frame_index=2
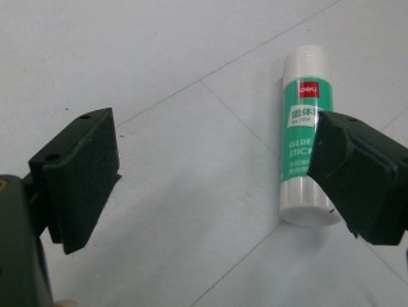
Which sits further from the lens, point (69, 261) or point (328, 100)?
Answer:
Point (328, 100).
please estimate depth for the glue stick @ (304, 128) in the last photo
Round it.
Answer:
13 cm.
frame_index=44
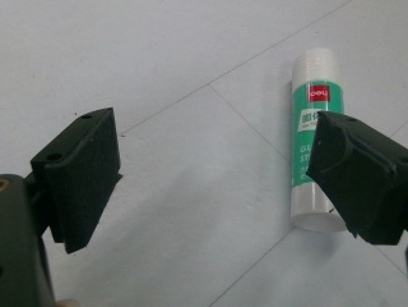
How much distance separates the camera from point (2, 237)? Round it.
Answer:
5 cm.
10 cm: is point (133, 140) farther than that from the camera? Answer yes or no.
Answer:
Yes.
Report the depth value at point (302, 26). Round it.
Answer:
20 cm.
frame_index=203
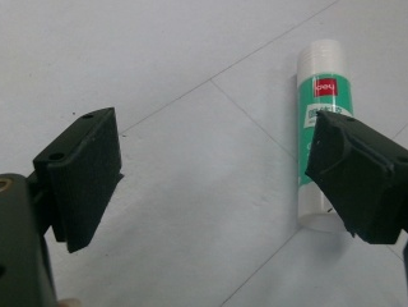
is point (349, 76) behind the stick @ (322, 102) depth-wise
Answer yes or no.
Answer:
Yes.
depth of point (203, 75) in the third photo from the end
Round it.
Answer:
17 cm.
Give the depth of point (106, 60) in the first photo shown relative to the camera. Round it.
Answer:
17 cm.
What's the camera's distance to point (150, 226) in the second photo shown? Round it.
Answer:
13 cm.
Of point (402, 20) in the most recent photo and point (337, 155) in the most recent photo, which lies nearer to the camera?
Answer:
Point (337, 155) in the most recent photo.
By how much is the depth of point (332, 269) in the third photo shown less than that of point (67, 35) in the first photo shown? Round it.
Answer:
6 cm.
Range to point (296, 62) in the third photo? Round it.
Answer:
17 cm.
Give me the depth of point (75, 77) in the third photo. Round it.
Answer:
16 cm.
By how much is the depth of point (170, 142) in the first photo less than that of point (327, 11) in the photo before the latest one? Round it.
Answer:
6 cm.
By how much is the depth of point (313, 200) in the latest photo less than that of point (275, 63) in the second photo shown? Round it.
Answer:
7 cm.
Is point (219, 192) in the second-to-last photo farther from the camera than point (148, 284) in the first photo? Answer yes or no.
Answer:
Yes.
